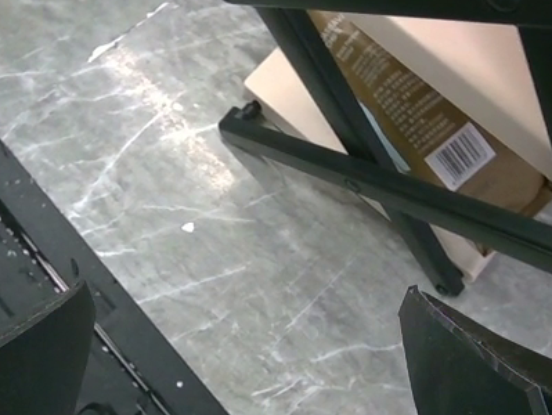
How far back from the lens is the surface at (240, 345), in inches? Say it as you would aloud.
Seventeen inches
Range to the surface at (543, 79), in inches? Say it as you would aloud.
Seven inches
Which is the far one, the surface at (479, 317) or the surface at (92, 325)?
The surface at (479, 317)
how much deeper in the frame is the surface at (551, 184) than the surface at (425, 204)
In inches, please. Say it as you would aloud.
Five inches
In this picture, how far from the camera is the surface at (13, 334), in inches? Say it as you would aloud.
Four inches
